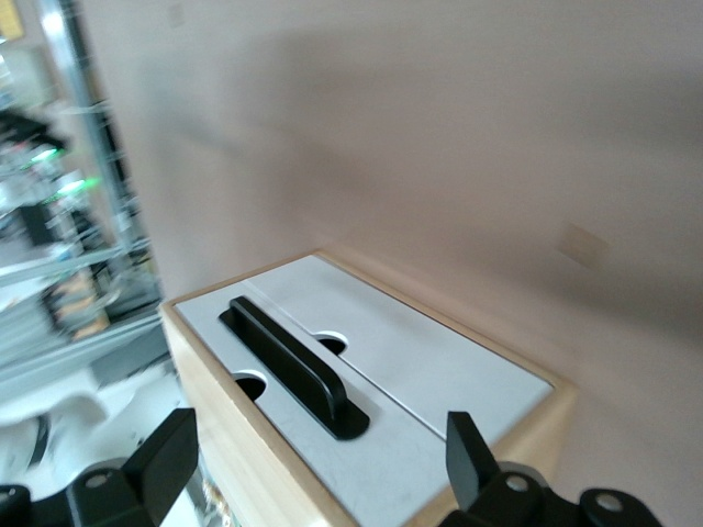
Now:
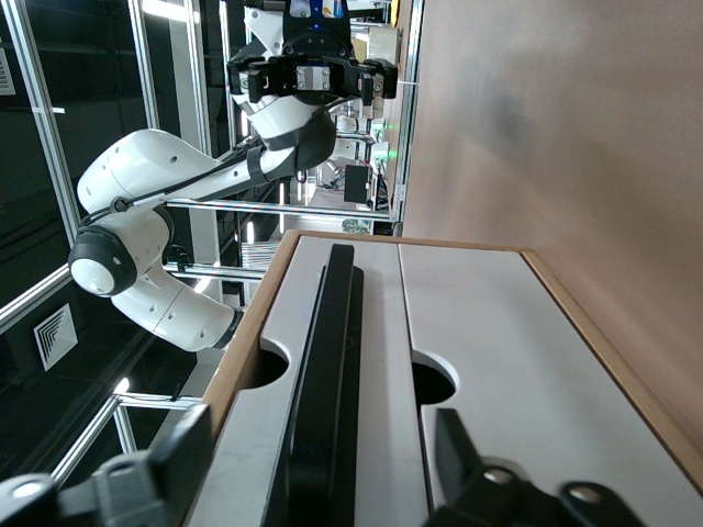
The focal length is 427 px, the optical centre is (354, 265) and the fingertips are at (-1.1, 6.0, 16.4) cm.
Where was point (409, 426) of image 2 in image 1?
[343, 361]
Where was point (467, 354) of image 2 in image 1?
[336, 322]
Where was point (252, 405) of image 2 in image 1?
[269, 401]
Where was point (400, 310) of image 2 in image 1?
[286, 318]
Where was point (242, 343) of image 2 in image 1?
[227, 381]
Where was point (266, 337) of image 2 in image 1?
[234, 372]
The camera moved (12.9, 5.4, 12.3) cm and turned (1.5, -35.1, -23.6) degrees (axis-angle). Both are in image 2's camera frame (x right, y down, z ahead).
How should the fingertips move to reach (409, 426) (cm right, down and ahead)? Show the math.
Match in image 1: (343, 361)
Lens distortion: small
Without the rotation = (343, 361) rotated by (-1.5, 35.1, 23.6) degrees = (577, 435)
Shift in x = 577 - 409 = 168 px
Pixels from centre = 577 - 354 = 223 px
Depth = (focal length * move right - pixels from centre * move ahead) / shift = (427 * 12.9 - 223 * 12.3) / 168 = (5508.3 - 2742.9) / 168 = 2765.4 / 168 = 16.5 cm
Right of the camera = (x - centre x) * depth / focal length = (409 - 354) * 16.5 / 427 = 2.1 cm
Down from the camera = (y - centre y) * depth / focal length = (426 - 265) * 16.5 / 427 = 6.2 cm
From the fingertips = (right, down, depth) - fingertips = (2.1, 6.2, 16.5) - (-1.1, 6.0, 16.4) = (3.2, 0.2, 0.1) cm
Between the fingers? maybe
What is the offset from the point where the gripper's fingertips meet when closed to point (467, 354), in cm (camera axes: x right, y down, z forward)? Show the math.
Match in image 1: (336, 322)
Lens distortion: small
Without the rotation = (336, 322) rotated by (-1.5, 35.1, 23.6) degrees = (589, 390)
Shift in x = 589 - 467 = 122 px
Pixels from centre = 589 - 354 = 235 px
Depth = (focal length * move right - pixels from centre * move ahead) / shift = (427 * 12.9 - 235 * 12.3) / 122 = (5508.3 - 2890.5) / 122 = 2617.8 / 122 = 21.5 cm
Right of the camera = (x - centre x) * depth / focal length = (467 - 354) * 21.5 / 427 = 5.7 cm
Down from the camera = (y - centre y) * depth / focal length = (354 - 265) * 21.5 / 427 = 4.5 cm
From the fingertips = (right, down, depth) - fingertips = (5.7, 4.5, 21.5) - (-1.1, 6.0, 16.4) = (6.8, -1.5, 5.1) cm
Between the fingers? no
